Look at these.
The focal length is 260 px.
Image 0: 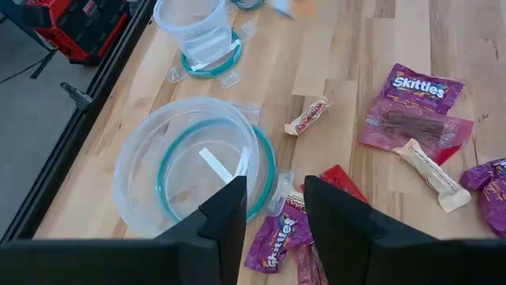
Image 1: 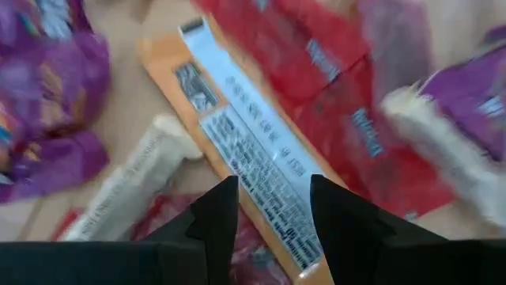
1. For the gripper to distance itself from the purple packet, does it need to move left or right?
Right
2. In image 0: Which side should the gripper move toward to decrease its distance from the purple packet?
Right
